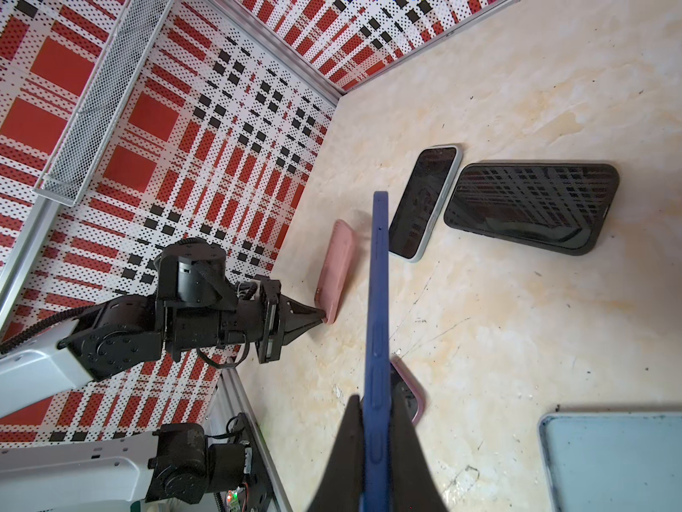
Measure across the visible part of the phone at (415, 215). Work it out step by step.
Physical size: about 15.0 cm
Endpoints: (399, 257), (445, 145)
Apparent size = sqrt((445 - 399)^2 + (257 - 145)^2) = 121 px
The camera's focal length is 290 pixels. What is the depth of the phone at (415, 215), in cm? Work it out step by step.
Depth = focal length * physical size / apparent size = 290 * 15.0 / 121 = 36.0 cm
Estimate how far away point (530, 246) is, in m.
0.262
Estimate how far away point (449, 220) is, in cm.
33.1
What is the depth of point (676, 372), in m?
0.172
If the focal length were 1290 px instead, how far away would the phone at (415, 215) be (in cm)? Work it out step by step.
Depth = focal length * physical size / apparent size = 1290 * 15.0 / 121 = 159.9 cm
